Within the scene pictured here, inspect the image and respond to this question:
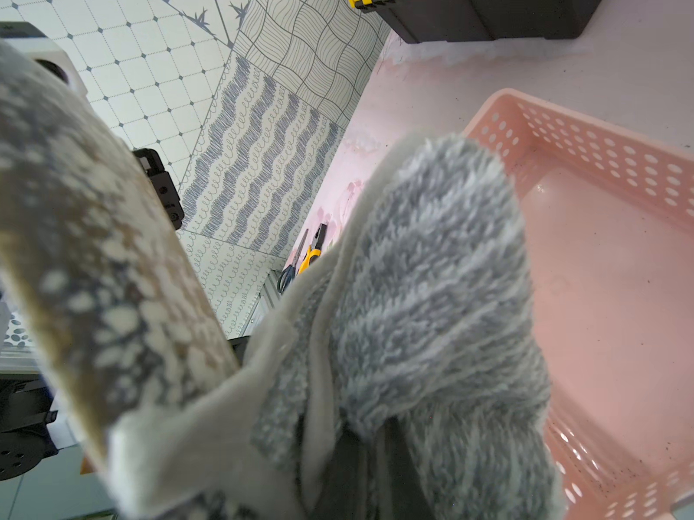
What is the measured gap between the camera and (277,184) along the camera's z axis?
70.1 centimetres

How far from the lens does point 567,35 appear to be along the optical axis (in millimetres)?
312

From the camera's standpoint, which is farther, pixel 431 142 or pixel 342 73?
pixel 342 73

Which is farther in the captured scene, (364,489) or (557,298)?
(557,298)

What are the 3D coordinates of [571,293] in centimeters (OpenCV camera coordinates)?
(21.2, 2.9, 26.1)

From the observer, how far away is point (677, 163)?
180mm

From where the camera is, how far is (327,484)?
6.7 cm

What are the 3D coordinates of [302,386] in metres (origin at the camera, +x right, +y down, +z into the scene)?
(-0.012, 0.031, 0.078)

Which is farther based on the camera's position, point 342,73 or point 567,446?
point 342,73

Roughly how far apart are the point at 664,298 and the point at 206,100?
2.320ft

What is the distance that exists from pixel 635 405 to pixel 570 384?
0.141 feet

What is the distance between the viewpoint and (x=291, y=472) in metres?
0.07

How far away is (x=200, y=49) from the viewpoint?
53.9 centimetres

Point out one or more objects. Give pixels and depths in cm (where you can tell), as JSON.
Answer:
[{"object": "plate", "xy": [90, 252]}, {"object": "pink perforated basket", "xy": [631, 153], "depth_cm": 20.4}, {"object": "fluffy grey cloth", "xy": [428, 278]}]

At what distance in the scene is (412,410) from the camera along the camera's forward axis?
0.251ft

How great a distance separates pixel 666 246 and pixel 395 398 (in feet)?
0.95

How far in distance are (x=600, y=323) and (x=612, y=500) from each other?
0.411 feet

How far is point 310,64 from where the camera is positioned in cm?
62.6
